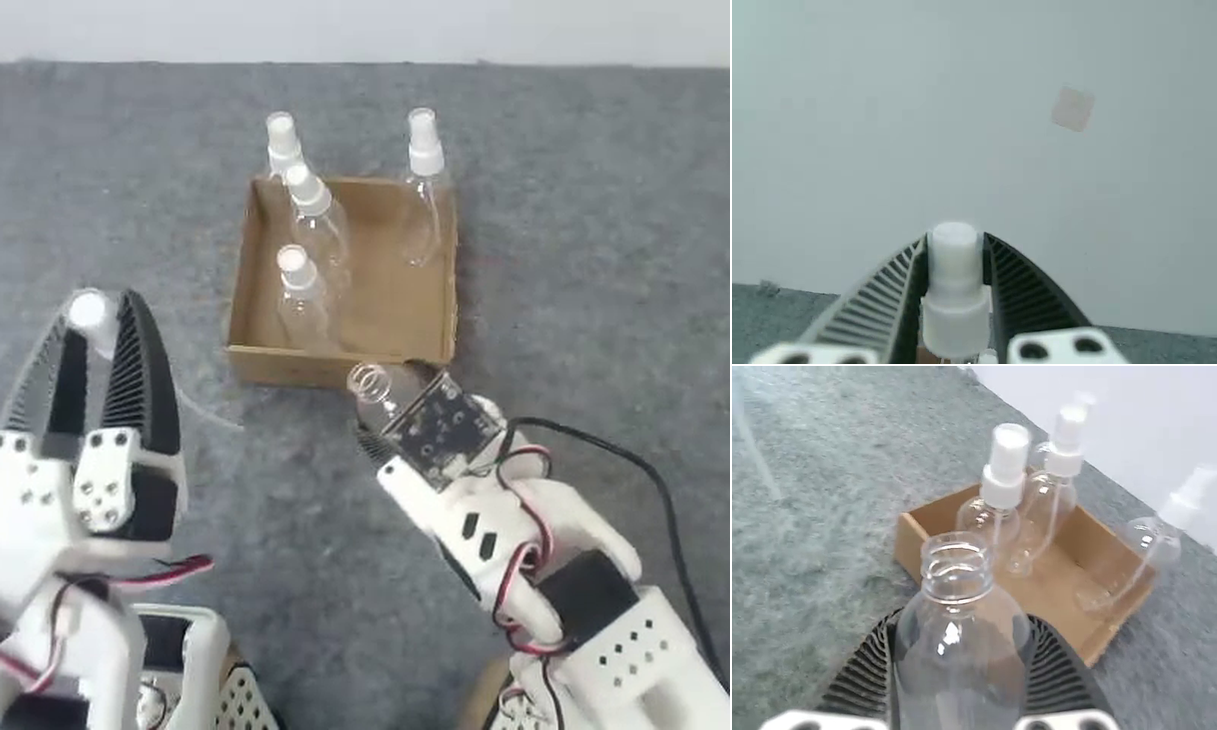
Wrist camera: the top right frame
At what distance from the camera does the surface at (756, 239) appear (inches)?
23.1 inches
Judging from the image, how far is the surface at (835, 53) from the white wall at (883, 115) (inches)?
4.4 inches
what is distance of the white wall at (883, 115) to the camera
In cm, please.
56.1 centimeters
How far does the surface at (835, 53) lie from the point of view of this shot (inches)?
20.7 inches
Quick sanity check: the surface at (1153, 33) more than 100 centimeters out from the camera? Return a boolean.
false
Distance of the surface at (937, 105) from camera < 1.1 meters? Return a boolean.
true
